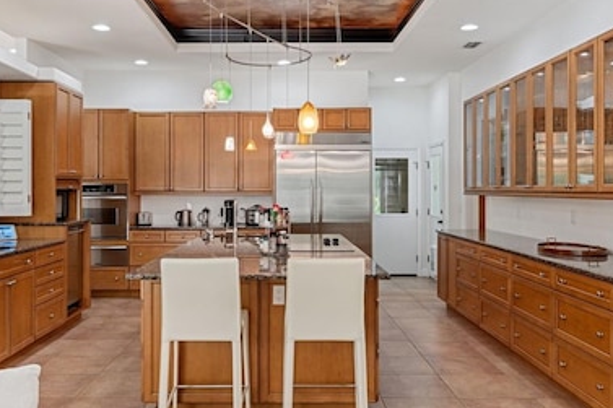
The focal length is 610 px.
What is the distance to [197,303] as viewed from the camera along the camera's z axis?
3.23m

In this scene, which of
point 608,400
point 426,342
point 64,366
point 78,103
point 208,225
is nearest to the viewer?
point 608,400

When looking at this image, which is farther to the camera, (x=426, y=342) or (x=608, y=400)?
(x=426, y=342)

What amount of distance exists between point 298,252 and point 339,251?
342 millimetres

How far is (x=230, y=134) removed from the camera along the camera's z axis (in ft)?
27.1

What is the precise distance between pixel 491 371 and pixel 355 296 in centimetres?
215

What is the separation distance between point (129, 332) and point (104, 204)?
2.52 m

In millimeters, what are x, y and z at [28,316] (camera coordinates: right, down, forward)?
(-2375, 955, 5193)

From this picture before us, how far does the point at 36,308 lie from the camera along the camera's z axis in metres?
5.37

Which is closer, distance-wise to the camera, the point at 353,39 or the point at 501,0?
the point at 501,0

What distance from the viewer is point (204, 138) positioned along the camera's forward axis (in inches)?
325

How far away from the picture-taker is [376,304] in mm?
3972

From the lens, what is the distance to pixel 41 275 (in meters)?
5.52

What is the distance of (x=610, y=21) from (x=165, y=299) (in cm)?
373

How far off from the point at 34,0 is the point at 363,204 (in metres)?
4.52

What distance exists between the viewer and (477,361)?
5116 millimetres

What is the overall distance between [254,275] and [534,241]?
3.23 metres

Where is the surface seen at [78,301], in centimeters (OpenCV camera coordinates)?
(-253, 108, 676)

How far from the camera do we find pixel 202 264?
3212 mm

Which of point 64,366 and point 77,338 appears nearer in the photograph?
point 64,366

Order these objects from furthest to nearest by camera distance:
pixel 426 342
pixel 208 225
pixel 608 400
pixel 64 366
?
pixel 208 225, pixel 426 342, pixel 64 366, pixel 608 400

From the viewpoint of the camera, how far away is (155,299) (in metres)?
3.80

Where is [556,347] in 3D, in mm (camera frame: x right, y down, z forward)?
(1681, 960, 4239)
